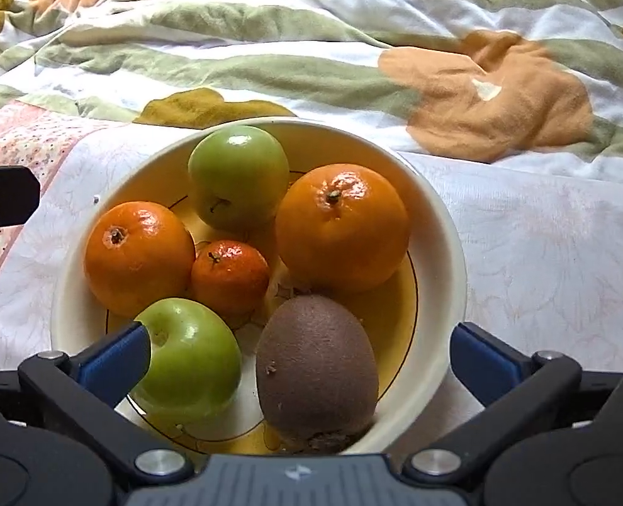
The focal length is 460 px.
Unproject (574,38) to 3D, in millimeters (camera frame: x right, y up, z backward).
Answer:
(370, 289, -529)

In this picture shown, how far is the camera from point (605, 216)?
0.233 metres

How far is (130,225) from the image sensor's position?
0.211 m

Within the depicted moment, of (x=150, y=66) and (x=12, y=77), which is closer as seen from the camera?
(x=150, y=66)

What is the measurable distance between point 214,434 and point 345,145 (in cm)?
16.0

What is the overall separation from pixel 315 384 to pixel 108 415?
0.357 feet

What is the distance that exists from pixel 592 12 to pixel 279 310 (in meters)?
0.677

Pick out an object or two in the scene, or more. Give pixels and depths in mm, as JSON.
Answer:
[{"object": "striped flowered quilt", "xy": [289, 16], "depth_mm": 661}]

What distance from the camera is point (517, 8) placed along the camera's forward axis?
580 millimetres

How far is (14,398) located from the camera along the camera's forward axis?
0.075 meters

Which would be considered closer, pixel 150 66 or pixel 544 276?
pixel 544 276

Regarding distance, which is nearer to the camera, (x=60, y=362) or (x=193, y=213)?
(x=60, y=362)

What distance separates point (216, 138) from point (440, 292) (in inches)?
5.12

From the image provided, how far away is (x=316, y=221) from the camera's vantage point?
0.642 ft

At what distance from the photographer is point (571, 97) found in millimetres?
493

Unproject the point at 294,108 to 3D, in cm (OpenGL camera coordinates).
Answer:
(-2.0, 18.0, -56.6)

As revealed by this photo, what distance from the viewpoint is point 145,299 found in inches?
8.27

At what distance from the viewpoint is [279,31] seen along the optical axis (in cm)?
65.8
